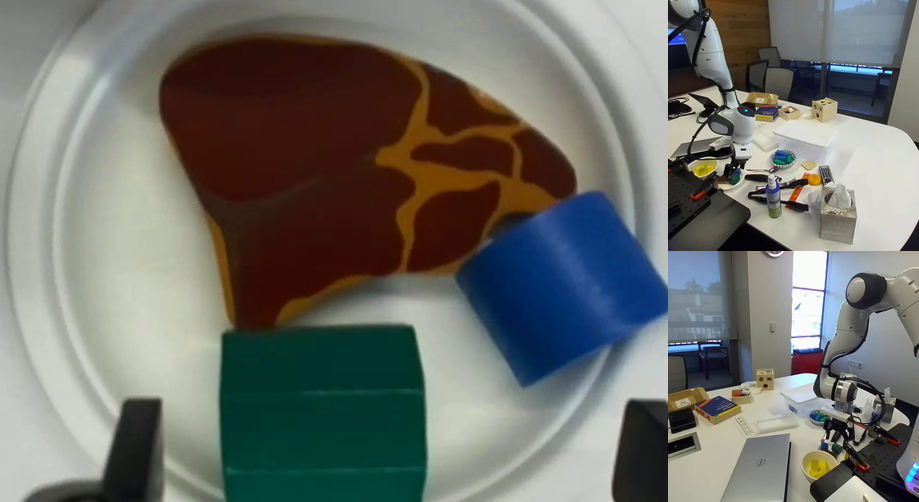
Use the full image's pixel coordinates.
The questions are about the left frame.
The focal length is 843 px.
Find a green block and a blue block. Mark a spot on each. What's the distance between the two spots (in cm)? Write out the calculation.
Green block: pixel (326, 424), depth ~ 16.5 cm
Blue block: pixel (567, 287), depth ~ 17.0 cm
Gap in the image plane ~ 5.6 cm
Depth gap = 17.0 - 16.5 = 0.5 cm
Distance = sqrt(gap in the image plane**2 + depth gap**2) = sqrt(5.6**2 + 0.5**2) = 5.6 cm
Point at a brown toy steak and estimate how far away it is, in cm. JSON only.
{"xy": [316, 135], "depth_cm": 18.6}
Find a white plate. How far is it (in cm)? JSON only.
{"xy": [36, 226], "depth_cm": 19.6}
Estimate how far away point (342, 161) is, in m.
0.185
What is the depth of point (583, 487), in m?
0.183
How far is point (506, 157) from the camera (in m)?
0.181
